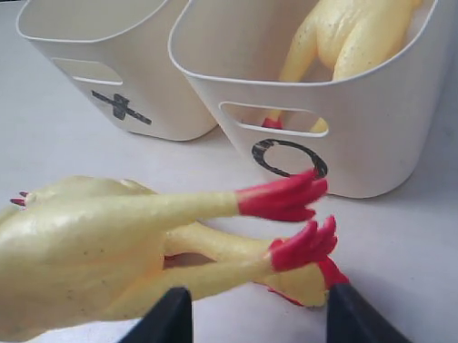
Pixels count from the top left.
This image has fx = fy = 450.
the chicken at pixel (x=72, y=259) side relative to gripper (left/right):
left
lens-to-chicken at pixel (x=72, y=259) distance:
7.5 inches
